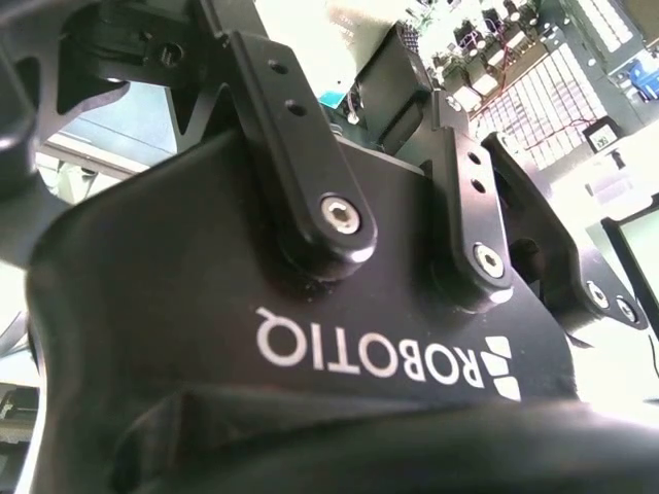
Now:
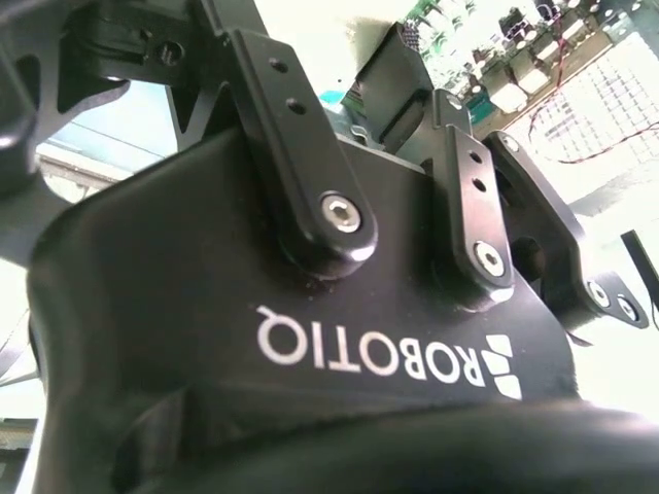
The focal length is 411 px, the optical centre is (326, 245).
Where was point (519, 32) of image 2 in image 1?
[471, 41]
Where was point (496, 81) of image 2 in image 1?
[454, 84]
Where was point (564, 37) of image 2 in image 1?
[510, 46]
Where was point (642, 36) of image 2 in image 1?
[569, 47]
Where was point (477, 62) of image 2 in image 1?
[436, 67]
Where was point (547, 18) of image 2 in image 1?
[492, 30]
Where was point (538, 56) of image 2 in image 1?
[489, 62]
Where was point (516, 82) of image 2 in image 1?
[470, 85]
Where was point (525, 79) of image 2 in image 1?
[478, 83]
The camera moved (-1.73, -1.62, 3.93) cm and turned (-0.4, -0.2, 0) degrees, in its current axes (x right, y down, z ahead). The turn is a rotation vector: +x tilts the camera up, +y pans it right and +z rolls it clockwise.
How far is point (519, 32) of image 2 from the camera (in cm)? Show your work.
Same point in image 1: (471, 41)
Lens distortion: small
Corrected for the turn = (471, 41) rotated by (0.4, 0.2, 0) degrees = (473, 37)
Shift in x = 473 − 519 = -46 px
Pixels from centre = 473 − 326 = 147 px
Depth = (focal length × move right − pixels from centre × move ahead) ÷ shift = (411 × (-1.73) − 147 × 3.93) ÷ (-46) = (-711.03 − 577.71) ÷ (-46) = -1288.74 ÷ (-46) = 28.0 cm
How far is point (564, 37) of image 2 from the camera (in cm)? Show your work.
Same point in image 1: (510, 46)
Lens distortion: small
Corrected for the turn = (510, 46) rotated by (0.4, 0.2, 0) degrees = (512, 42)
Shift in x = 512 − 564 = -52 px
Pixels from centre = 512 − 326 = 186 px
Depth = (focal length × move right − pixels from centre × move ahead) ÷ shift = (411 × (-1.73) − 186 × 3.93) ÷ (-52) = (-711.03 − 730.98) ÷ (-52) = -1442.01 ÷ (-52) = 27.7 cm
